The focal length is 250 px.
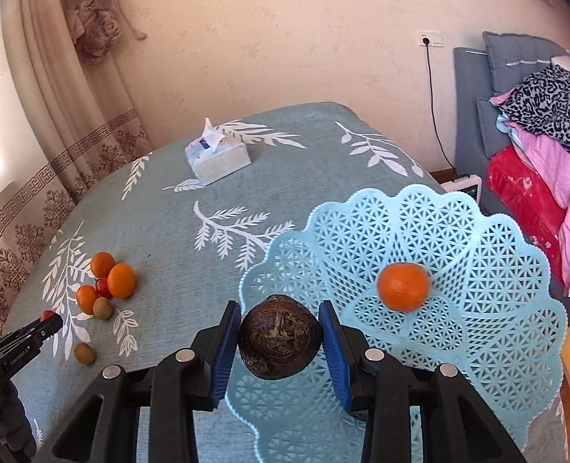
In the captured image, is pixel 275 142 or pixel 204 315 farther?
pixel 275 142

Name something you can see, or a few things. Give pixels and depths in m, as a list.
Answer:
- blue basket [485, 325]: 0.126 m
- dark brown fruit [279, 336]: 0.101 m

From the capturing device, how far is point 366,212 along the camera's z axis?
0.652 ft

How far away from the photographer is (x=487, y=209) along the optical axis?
1073 mm

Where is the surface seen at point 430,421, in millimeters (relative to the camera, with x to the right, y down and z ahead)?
(45, 56, 50)

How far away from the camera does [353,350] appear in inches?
3.13

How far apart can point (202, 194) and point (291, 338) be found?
31.8 cm

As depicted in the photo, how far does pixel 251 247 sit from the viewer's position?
0.266 meters

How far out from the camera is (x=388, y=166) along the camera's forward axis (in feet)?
0.992

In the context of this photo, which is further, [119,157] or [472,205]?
[119,157]

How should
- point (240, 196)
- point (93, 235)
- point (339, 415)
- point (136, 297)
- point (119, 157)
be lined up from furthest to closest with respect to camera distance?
point (119, 157) → point (93, 235) → point (240, 196) → point (136, 297) → point (339, 415)

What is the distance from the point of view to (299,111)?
51.6cm

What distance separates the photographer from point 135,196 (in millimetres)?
454

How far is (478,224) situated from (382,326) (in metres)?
0.107

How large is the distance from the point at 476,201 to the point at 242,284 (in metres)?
1.416

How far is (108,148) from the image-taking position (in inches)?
28.75

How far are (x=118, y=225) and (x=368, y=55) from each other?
4.027ft

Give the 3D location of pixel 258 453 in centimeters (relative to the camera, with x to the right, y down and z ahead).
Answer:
(-1.2, 10.4, 8.4)
